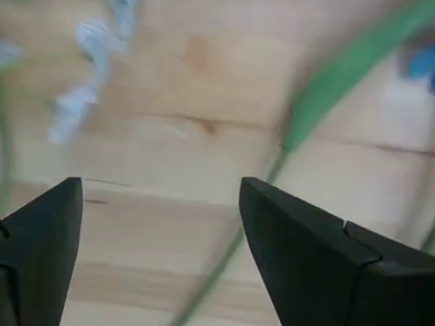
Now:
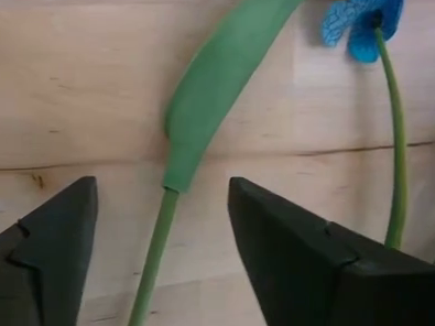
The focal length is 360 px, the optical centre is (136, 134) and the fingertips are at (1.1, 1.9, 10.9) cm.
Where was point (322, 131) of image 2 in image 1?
[401, 135]
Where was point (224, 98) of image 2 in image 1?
[327, 103]
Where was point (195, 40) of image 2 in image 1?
[317, 62]
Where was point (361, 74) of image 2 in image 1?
out of view
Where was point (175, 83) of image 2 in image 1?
[298, 86]
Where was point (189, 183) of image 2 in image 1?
[298, 147]
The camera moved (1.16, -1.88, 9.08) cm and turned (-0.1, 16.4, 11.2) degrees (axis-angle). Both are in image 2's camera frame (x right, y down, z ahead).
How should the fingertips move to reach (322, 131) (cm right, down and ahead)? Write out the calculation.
Match in image 1: (401, 135)
Lens distortion: small
Without the rotation = (401, 135) rotated by (0.1, -16.4, -11.2) degrees = (263, 99)
Parallax in x = 263 − 322 = -59 px
Pixels from centre = 263 − 136 = 127 px
Depth = (focal length × move right − pixels from centre × move ahead) ÷ parallax = (360 × 1.16 − 127 × 9.08) ÷ (-59) = (417.6 − 1153.16) ÷ (-59) = -735.56 ÷ (-59) = 12.5 cm
Right of the camera = (x − centre x) × depth ÷ focal length = (322 − 136) × 12.5 ÷ 360 = 6.5 cm
Down from the camera = (y − centre y) × depth ÷ focal length = (131 − 134) × 12.5 ÷ 360 = -0.1 cm
Offset = (right, down, depth) − fingertips = (6.5, -0.1, 12.5) − (1.1, 1.9, 10.9) = (5.4, -2.0, 1.6) cm
Is that point where the fingertips would close? no
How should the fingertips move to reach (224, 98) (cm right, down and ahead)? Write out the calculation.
Match in image 1: (327, 103)
Lens distortion: small, but the parallax is too slight for a reliable depth
Depth by eye ≈ 10.3 cm
Right of the camera = (x − centre x) × depth ÷ focal length = (224 − 136) × 10.3 ÷ 360 = 2.5 cm
Down from the camera = (y − centre y) × depth ÷ focal length = (98 − 134) × 10.3 ÷ 360 = -1.0 cm
Offset = (right, down, depth) − fingertips = (2.5, -1.0, 10.3) − (1.1, 1.9, 10.9) = (1.4, -2.9, -0.6) cm
Is that point where the fingertips would close? no
